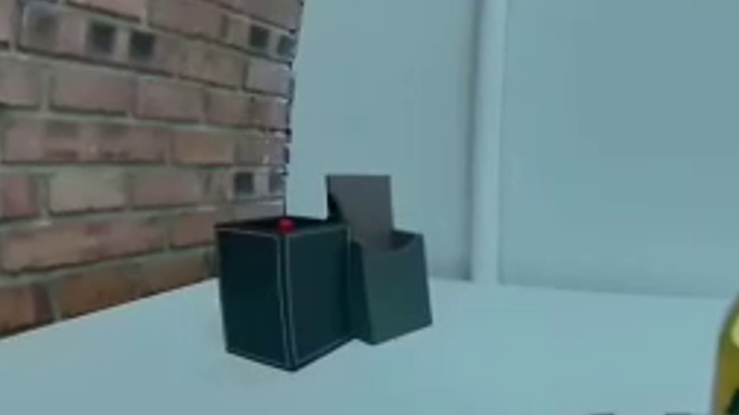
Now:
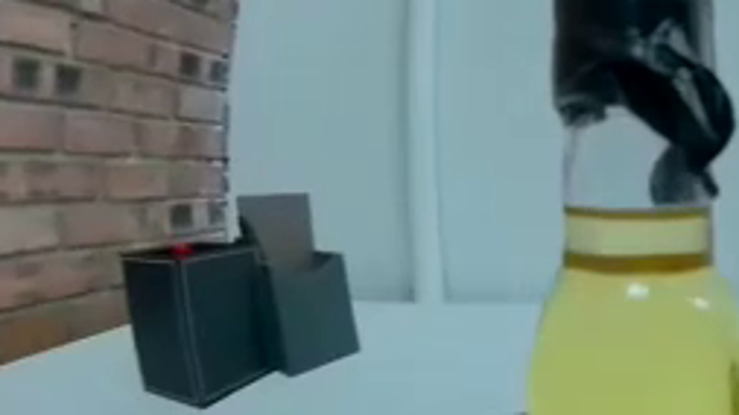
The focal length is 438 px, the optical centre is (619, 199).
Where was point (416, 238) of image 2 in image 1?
[476, 220]
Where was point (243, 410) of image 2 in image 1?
[327, 375]
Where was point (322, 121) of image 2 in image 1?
[388, 102]
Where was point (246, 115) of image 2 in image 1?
[311, 90]
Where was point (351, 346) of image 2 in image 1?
[425, 320]
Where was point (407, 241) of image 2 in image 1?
[466, 222]
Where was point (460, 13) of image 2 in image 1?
[529, 8]
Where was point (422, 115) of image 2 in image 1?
[488, 104]
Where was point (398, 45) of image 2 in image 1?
[468, 35]
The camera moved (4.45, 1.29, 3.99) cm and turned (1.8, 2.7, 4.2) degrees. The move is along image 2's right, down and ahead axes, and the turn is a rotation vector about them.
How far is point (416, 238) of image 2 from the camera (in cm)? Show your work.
Match in image 1: (476, 220)
Lens distortion: too large to triangulate
Depth ≈ 56.8 cm
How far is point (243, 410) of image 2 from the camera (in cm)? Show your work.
Match in image 1: (327, 375)
Lens distortion: too large to triangulate
Depth ≈ 24.8 cm
